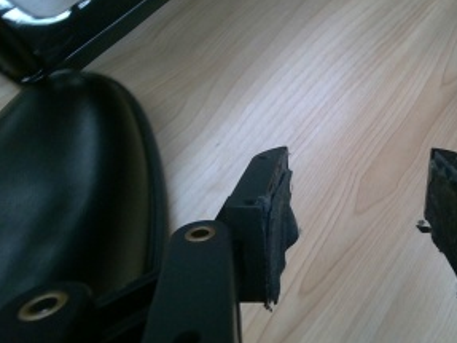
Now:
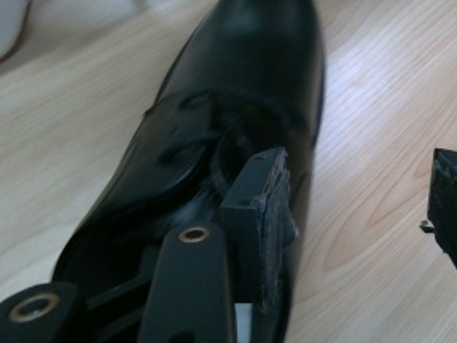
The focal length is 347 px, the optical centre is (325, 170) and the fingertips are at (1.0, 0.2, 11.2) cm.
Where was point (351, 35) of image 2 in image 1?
[205, 124]
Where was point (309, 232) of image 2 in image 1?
out of view
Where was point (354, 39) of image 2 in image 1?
[210, 128]
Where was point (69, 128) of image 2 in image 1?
out of view
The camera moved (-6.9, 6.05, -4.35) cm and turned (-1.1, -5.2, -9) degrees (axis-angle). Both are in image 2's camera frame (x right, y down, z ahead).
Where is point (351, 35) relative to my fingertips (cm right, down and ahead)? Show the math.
Same point in image 1: (205, 124)
Lens distortion: small
Without the rotation = (205, 124) rotated by (1.1, 5.2, 9) degrees = (248, 103)
Disparity in x = 248 − 351 = -103 px
Pixels from centre = 248 − 325 = -77 px
Depth = (focal length × move right − pixels from centre × move ahead) / disparity = (347 × (-6.9) − (-77) × (-4.35)) / (-103) = (-2394.3 − 334.95) / (-103) = -2729.25 / (-103) = 26.5 cm
Right of the camera = (x − centre x) × depth / focal length = (351 − 325) × 26.5 / 347 = 2.0 cm
Down from the camera = (y − centre y) × depth / focal length = (35 − 170) × 26.5 / 347 = -10.3 cm
Offset = (right, down, depth) − fingertips = (2.0, -10.3, 26.5) − (1.0, 0.2, 11.2) = (1.0, -10.5, 15.3) cm
Would closing now pinch that exact spot? no
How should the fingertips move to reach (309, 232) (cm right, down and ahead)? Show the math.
Same point in image 1: out of view, so can't triangulate
Depth by eye ≈ 21.7 cm
Right of the camera = (x − centre x) × depth / focal length = (309 − 325) × 21.7 / 347 = -1.0 cm
Down from the camera = (y − centre y) × depth / focal length = (232 − 170) × 21.7 / 347 = 3.9 cm
Offset = (right, down, depth) − fingertips = (-1.0, 3.9, 21.7) − (1.0, 0.2, 11.2) = (-2.0, 3.7, 10.5) cm
Would closing now pinch that exact spot? no
